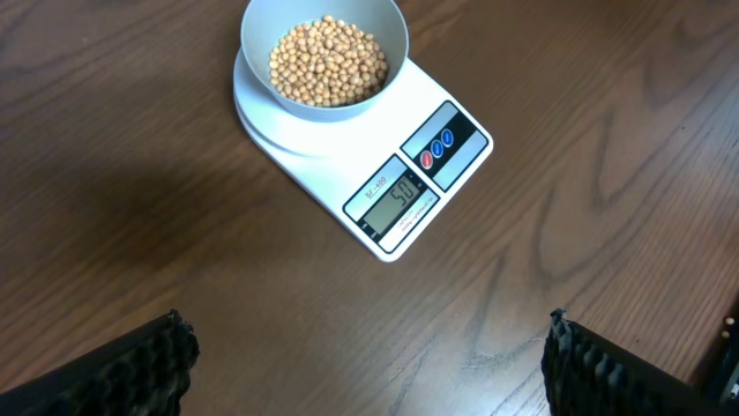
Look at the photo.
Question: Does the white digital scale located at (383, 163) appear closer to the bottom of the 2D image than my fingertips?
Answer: No.

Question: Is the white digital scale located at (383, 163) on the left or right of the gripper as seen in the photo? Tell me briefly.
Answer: Right, as far as I can tell.

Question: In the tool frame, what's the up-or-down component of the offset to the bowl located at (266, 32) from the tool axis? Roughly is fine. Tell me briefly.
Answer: It's 7 cm up.

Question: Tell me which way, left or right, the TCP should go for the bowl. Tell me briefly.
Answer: Left, as far as I can tell.

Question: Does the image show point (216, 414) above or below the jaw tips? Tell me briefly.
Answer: In the image, point (216, 414) is below the jaw tips.

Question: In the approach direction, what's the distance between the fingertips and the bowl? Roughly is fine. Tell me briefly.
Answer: 25 cm more.

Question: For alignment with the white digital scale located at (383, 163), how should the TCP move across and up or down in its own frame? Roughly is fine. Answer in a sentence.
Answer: It's 1 cm right and 3 cm down in the gripper's frame.

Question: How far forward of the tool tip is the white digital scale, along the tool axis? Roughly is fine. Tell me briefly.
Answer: Roughly 23 cm ahead of the tips.

